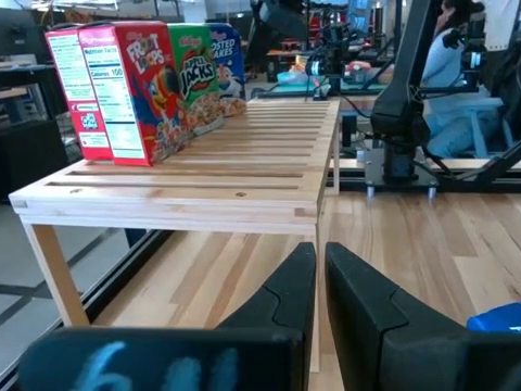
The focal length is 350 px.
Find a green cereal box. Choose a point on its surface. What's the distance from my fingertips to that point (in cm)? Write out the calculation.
Where the fingertips would meet: pixel (323, 260), depth ≈ 11.0 cm
Green cereal box: pixel (191, 36), depth ≈ 38.5 cm
Ahead = object depth - fingertip depth = 38.5 - 11.0 = 27.5 cm
Right of the fingertips ≈ -12.0 cm
Down from the fingertips ≈ -19.7 cm
Total distance = √(ahead² + right² + down²) = √(27.5² + (-12.0)² + (-19.7)²) = 35.9 cm
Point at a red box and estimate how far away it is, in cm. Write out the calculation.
Pixel: (63, 38)
Opposite edges: (60, 29), (98, 158)
Apparent size = √((98 - 60)² + (158 - 29)²) = 134 px
Physical size ≈ 11.6 cm
Distance = focal length × physical size / apparent size = 350 × 11.6 / 134 = 30.3 cm
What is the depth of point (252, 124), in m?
0.460
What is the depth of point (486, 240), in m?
0.485
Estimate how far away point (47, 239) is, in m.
0.307
